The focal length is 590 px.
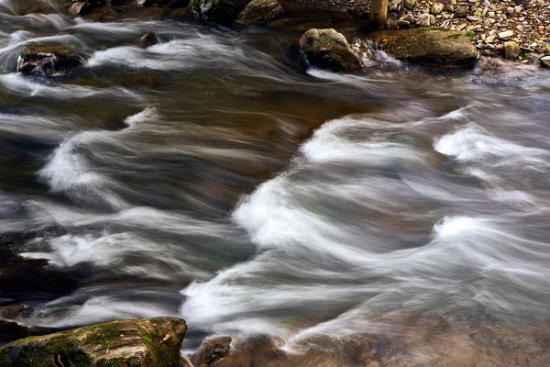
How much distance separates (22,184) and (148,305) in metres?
2.81

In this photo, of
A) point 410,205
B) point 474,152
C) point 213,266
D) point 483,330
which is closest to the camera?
point 483,330

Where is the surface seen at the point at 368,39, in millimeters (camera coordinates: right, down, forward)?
(1788, -2729, 11258)

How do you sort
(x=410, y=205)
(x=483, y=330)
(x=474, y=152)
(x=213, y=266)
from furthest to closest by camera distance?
1. (x=474, y=152)
2. (x=410, y=205)
3. (x=213, y=266)
4. (x=483, y=330)

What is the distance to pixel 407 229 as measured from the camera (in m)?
6.27

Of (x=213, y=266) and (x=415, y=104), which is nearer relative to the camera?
(x=213, y=266)

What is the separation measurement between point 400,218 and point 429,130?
2511mm

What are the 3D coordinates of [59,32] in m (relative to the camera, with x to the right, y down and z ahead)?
(-4.25, -2.97, 11.66)

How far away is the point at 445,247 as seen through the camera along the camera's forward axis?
5.90m

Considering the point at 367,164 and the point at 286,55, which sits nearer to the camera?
the point at 367,164

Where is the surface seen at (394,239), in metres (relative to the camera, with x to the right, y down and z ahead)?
(1.24, 0.58, 6.12)

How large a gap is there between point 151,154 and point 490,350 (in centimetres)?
477

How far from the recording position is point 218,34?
38.9 feet

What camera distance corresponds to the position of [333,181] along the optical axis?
725 cm

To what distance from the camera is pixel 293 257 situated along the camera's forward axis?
5.81 meters

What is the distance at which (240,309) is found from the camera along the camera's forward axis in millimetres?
5020

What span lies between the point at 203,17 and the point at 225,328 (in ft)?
29.9

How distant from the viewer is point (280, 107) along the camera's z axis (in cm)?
895

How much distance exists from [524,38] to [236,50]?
210 inches

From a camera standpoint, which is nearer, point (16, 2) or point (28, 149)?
point (28, 149)

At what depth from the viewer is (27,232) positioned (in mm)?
6020

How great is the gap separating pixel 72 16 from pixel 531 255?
1049 cm

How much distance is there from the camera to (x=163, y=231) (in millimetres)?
6219
